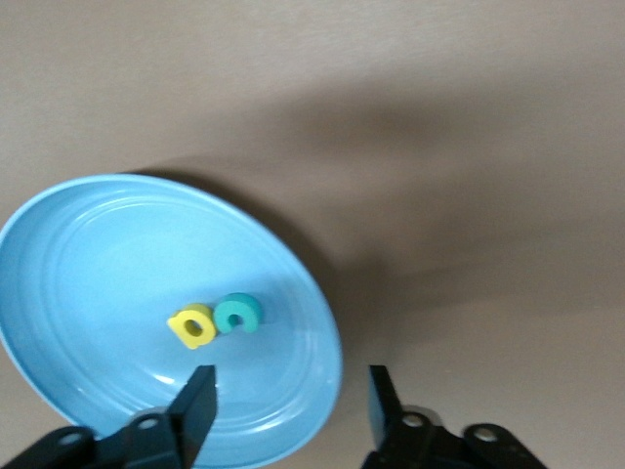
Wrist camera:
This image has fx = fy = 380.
Query: Taking point x=120, y=116 as the reference, how far behind it is point x=20, y=328 in depth, in centimetres? A rough figure will do. Return JSON.
Result: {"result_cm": 4}
Query: For this image, is the blue plate at x=99, y=254 less than 34 cm away from the camera? Return JSON.
Result: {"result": true}
Query: Report the depth value at point x=337, y=137. Report lengths in centimetres. A rough figure will do. Return JSON.
Result: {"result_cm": 17}
Query: Point x=300, y=77 or point x=587, y=374, which one's closer? Return JSON.
Result: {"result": "point x=300, y=77"}
Query: whats closer to the camera point x=354, y=200 or point x=27, y=348
Return JSON.
Result: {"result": "point x=354, y=200"}
